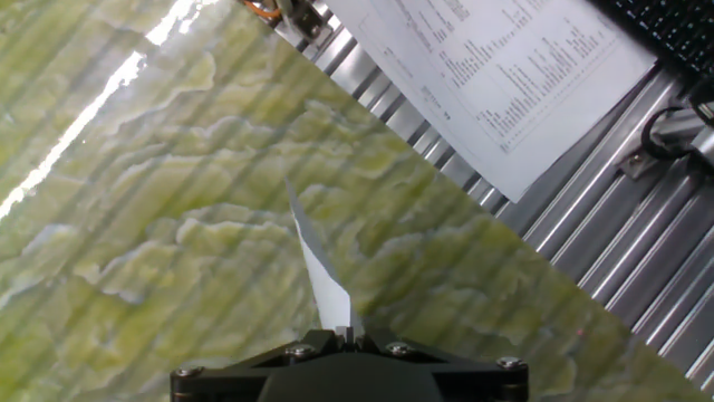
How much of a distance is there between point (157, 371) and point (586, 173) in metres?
0.507

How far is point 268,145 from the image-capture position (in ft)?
1.779

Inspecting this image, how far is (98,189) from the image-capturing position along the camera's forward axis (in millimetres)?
536

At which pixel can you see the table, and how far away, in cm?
[167,257], 53.7 cm

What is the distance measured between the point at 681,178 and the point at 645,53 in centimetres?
14.3

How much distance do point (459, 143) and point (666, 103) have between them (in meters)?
0.236

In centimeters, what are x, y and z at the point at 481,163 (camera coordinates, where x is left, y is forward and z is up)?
(-13.1, 54.7, 3.6)

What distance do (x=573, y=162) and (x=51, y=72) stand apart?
0.570 meters

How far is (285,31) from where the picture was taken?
21.54 inches

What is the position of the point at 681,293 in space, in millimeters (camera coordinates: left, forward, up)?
(-351, 554, -106)

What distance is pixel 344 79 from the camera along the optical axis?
547 mm

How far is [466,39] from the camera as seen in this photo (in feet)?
1.795

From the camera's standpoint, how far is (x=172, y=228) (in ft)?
1.764

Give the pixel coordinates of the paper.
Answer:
(318,274)

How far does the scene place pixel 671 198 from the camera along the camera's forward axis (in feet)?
1.824

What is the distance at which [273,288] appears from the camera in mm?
539
